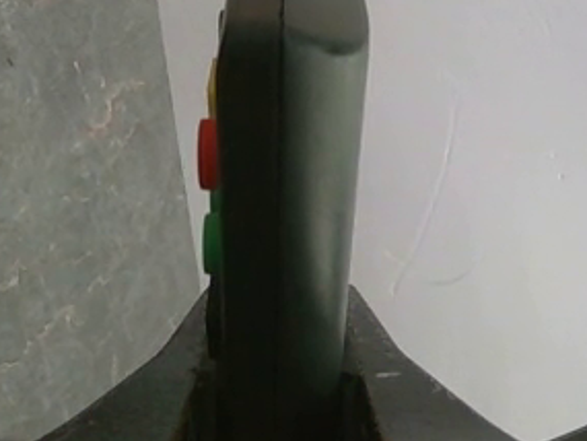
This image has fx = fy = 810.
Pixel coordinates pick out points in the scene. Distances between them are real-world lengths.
Query: need distance the spot at x=437, y=7 to the spot at x=130, y=120
A rough figure will do. Don't use digits.
Result: thirty-three centimetres
Query: Depth to the spot at x=239, y=116, please. A rough figure will do. Don't use digits.
Result: eight centimetres
Query: Which would the camera see as farther away: the spot at x=130, y=120 or the spot at x=573, y=46?
Result: the spot at x=573, y=46
Query: What distance separates the spot at x=291, y=413 from the camera? A rough figure will do. Don't use digits.
Result: ten centimetres
